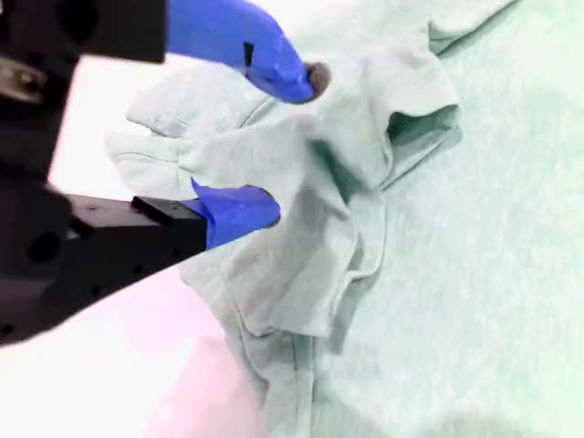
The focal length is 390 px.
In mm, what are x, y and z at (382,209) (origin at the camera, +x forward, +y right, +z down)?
(163, 29, -1)

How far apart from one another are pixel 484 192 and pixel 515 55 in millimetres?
61

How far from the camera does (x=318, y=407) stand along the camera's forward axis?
0.15 m

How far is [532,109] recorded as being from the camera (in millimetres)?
143

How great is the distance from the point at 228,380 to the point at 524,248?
140 mm

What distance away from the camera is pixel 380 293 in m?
0.15

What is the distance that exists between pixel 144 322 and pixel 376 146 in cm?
17.1

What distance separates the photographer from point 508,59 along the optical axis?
0.506 feet

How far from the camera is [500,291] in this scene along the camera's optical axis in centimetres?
13.0

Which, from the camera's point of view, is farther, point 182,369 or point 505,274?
point 182,369

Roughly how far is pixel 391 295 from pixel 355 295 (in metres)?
0.01

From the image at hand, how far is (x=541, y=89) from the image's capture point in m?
0.14

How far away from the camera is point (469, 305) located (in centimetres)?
13.4

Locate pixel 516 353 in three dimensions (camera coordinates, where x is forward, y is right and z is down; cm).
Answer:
(12.3, 6.2, 4.8)

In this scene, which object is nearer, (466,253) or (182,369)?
(466,253)

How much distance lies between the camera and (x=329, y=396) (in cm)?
15.2

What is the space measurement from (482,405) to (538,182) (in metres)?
0.08

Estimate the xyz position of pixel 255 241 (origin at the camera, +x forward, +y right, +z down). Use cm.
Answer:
(18.4, -2.7, 1.6)

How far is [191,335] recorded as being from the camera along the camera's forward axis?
205 millimetres

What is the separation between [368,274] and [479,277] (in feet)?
0.13
